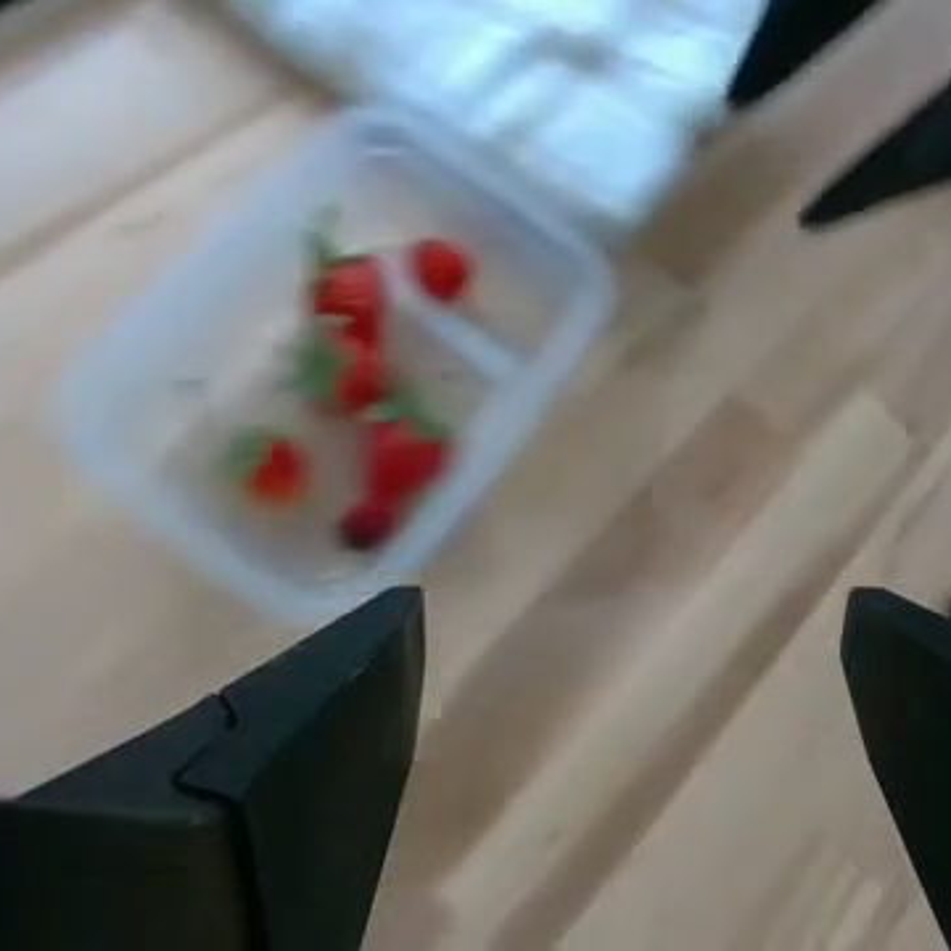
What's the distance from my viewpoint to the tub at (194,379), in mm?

around 318 mm

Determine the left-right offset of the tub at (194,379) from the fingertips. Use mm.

153 mm left

